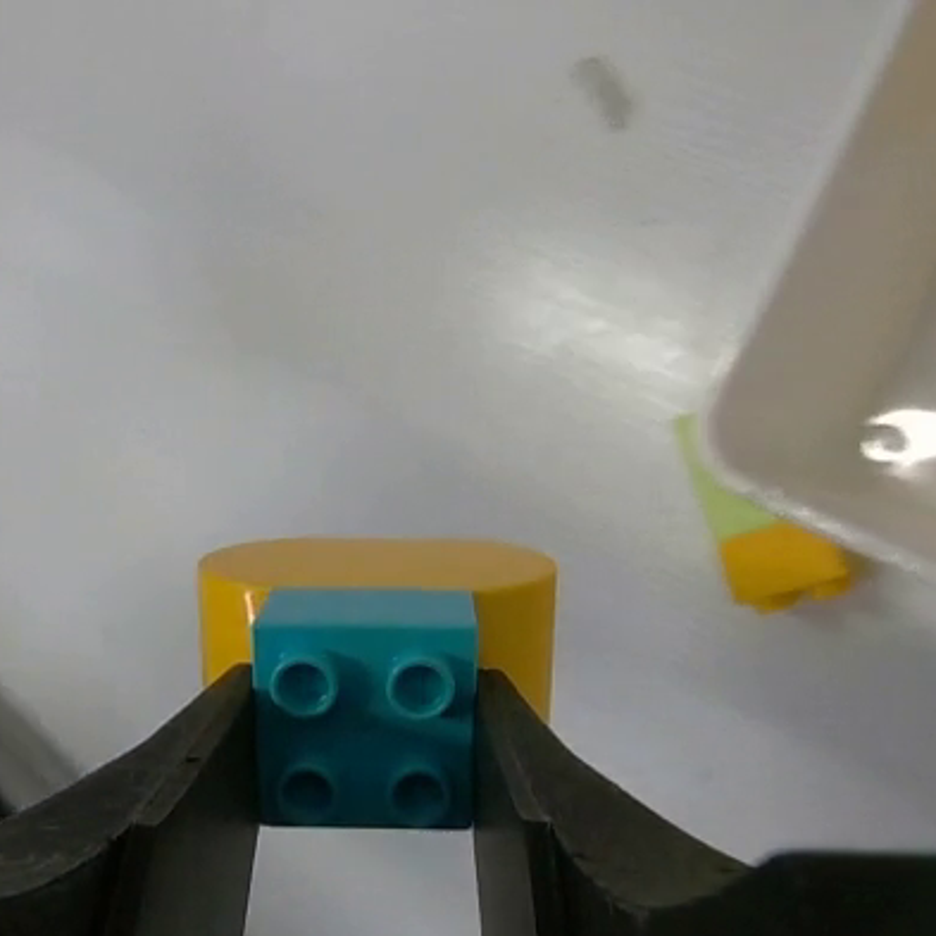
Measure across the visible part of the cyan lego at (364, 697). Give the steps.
Real size ≈ 3.5 cm
Endpoints: (364, 587), (364, 827)
Size in pixels = 827 - 587 = 240 px
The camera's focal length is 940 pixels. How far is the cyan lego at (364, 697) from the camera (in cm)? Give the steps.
Depth = focal length * real size / size in pixels = 940 * 3.5 / 240 = 13.7 cm
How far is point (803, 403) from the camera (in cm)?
23.7
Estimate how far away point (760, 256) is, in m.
0.285
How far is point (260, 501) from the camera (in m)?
0.416
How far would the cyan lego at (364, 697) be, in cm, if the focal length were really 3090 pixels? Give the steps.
Depth = focal length * real size / size in pixels = 3090 * 3.5 / 240 = 45.1 cm
